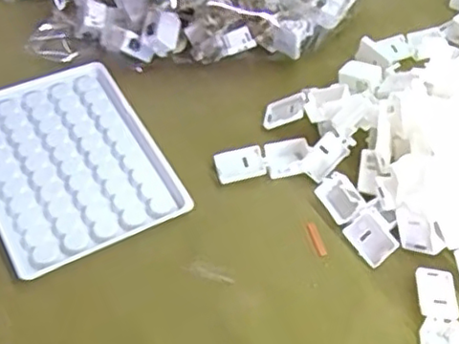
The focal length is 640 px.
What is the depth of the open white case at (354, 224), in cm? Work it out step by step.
Endpoints: (324, 178), (389, 256)
True size ≈ 5.6 cm
Size in the image = sqrt((389 - 324)^2 + (256 - 178)^2) = 102 px
Distance = focal length * true size / size in the image = 640 * 5.6 / 102 = 35.1 cm
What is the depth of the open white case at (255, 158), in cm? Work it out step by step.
Endpoints: (214, 167), (309, 151)
True size ≈ 5.6 cm
Size in the image = sqrt((309 - 214)^2 + (167 - 151)^2) = 96 px
Distance = focal length * true size / size in the image = 640 * 5.6 / 96 = 37.3 cm
